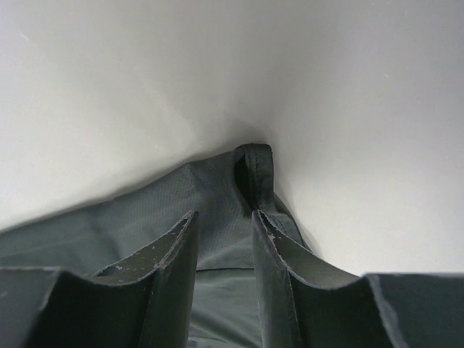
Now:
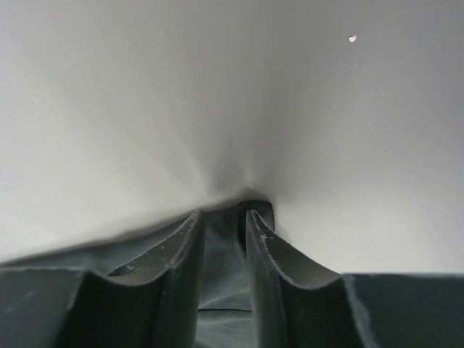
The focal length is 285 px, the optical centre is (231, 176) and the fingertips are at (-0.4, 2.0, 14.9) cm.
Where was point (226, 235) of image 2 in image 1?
[223, 184]
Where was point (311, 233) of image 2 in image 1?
[314, 186]
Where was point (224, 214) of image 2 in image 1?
[221, 161]
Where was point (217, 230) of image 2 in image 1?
[214, 179]
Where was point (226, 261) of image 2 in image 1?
[222, 208]
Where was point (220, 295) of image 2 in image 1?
[216, 249]
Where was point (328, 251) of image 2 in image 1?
[330, 207]
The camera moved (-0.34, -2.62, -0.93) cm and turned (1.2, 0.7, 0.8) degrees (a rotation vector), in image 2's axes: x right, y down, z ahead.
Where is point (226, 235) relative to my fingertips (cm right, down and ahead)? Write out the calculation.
In image 1: (223, 184)
Lens distortion: small
With the camera's turn undone = (223, 184) rotated by (-1.2, -0.7, -0.8) degrees = (220, 190)
Disparity in y = 190 - 235 = -45 px
Pixels from centre = 190 - 176 = 14 px
Depth = (focal length * move down - pixels from centre * move ahead) / disparity = (285 * (-2.62) - 14 * (-0.93)) / (-45) = (-746.7 - (-13.02)) / (-45) = -733.68 / (-45) = 16.3 cm
Right of the camera = (x - centre x) * depth / focal length = (226 - 231) * 16.3 / 285 = -0.3 cm
Down from the camera = (y - centre y) * depth / focal length = (235 - 176) * 16.3 / 285 = 3.4 cm
From the fingertips = (right, down, depth) - fingertips = (-0.3, 3.4, 16.3) - (-0.4, 2.0, 14.9) = (0.1, 1.4, 1.4) cm
Between the fingers? no
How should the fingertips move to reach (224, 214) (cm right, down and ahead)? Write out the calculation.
In image 1: (221, 161)
Lens distortion: small
With the camera's turn undone = (221, 161) rotated by (-1.2, -0.7, -0.8) degrees = (217, 167)
Disparity in y = 167 - 214 = -47 px
Pixels from centre = 167 - 176 = -9 px
Depth = (focal length * move down - pixels from centre * move ahead) / disparity = (285 * (-2.62) - (-9) * (-0.93)) / (-47) = (-746.7 - 8.37) / (-47) = -755.07 / (-47) = 16.1 cm
Right of the camera = (x - centre x) * depth / focal length = (224 - 231) * 16.1 / 285 = -0.4 cm
Down from the camera = (y - centre y) * depth / focal length = (214 - 176) * 16.1 / 285 = 2.1 cm
From the fingertips = (right, down, depth) - fingertips = (-0.4, 2.1, 16.1) - (-0.4, 2.0, 14.9) = (0.0, 0.1, 1.2) cm
Between the fingers? maybe
